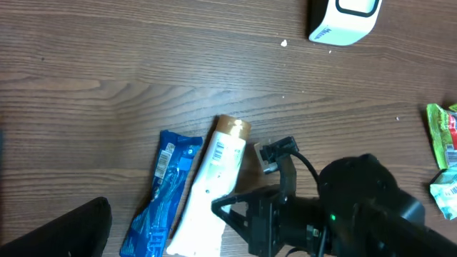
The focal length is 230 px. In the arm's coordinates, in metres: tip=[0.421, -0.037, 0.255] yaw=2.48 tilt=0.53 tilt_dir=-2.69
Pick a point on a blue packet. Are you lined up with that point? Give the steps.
Blue packet: pixel (176, 164)
Spot straight below the gripper: (186, 155)
Error right in the picture ≈ -0.014 m
Error up in the picture ≈ -0.013 m
Picture right, in the arm's axes = (cos(yaw), sin(yaw)) = (cos(2.48), sin(2.48)) = (-0.789, 0.614)
Picture up, in the arm's axes = (-sin(yaw), cos(yaw)) = (-0.614, -0.789)
Move = error right · picture right + error up · picture up = -0.014 · (-0.789, 0.614) + (-0.013) · (-0.614, -0.789) = (0.019, 0.002) m
Target = tip + move = (0.421, -0.037) + (0.019, 0.002) = (0.440, -0.035) m
Length of the move = √(0.019² + 0.002²) = 0.019 m
Lined up (within 0.02 m)? 0.019 < 0.02, so yes
